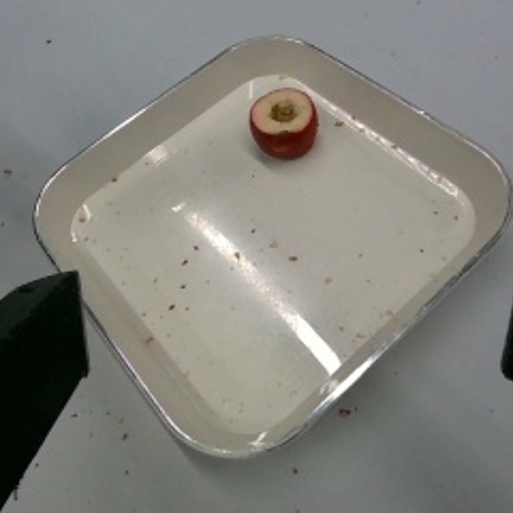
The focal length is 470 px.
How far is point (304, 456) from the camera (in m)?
0.153
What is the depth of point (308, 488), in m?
0.148
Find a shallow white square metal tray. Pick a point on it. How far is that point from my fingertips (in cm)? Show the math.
Where the fingertips would meet: at (288, 283), depth ≈ 11.2 cm
Shallow white square metal tray: at (484, 169), depth ≈ 17.5 cm
Forward = object depth - fingertip depth = 17.5 - 11.2 = 6.3 cm
Right of the fingertips ≈ 7.9 cm
Down from the fingertips ≈ -3.9 cm
Straight-line distance = √(forward² + right² + down²) = √(6.3² + 7.9² + (-3.9)²) = 10.8 cm
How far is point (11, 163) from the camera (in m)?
0.239
